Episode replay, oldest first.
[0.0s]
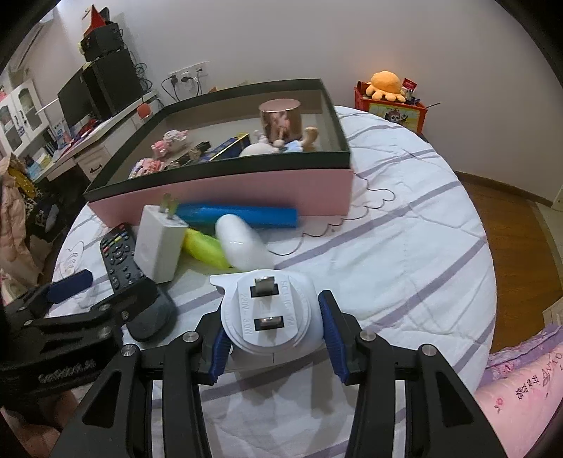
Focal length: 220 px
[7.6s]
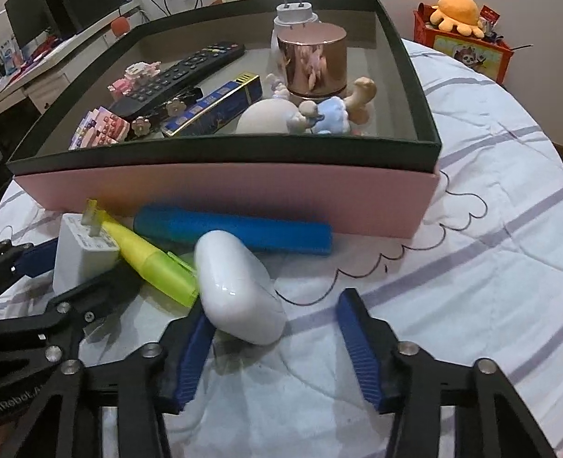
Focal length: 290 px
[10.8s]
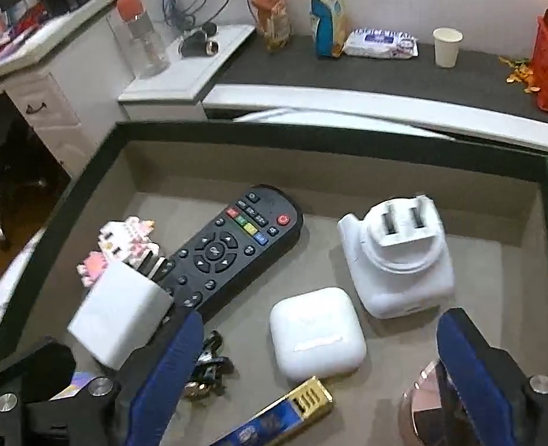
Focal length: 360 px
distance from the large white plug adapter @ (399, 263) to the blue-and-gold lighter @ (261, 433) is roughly 0.097 m
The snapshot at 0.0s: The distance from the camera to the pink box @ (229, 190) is 0.162 m.
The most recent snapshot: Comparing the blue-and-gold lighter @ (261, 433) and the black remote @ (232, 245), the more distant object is the black remote.
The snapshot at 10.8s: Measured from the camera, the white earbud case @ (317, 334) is 0.162 m away.
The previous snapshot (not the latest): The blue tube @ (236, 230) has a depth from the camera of 0.125 m.
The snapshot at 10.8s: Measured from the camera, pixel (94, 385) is 0.076 m away.
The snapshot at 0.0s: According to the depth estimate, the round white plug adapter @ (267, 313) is 0.084 m from the camera.
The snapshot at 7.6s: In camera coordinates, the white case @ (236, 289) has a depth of 0.095 m.
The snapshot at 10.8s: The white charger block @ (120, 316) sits 0.168 m from the camera.
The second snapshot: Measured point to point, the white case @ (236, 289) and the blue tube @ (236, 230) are 0.036 m apart.
